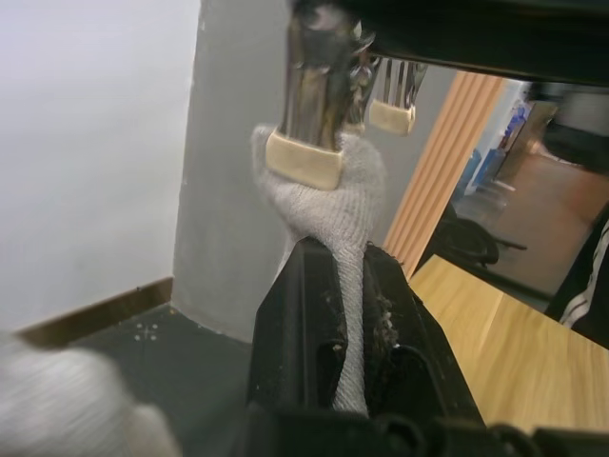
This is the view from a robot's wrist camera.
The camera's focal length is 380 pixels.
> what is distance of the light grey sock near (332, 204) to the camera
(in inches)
3.4 in
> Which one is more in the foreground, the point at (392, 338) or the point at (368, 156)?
The point at (392, 338)
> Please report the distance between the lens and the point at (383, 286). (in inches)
2.9 in
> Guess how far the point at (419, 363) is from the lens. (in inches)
2.4 in
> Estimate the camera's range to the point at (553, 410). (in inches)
12.1 in
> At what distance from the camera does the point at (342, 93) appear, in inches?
3.4 in
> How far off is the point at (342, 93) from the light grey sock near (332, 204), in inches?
1.0 in
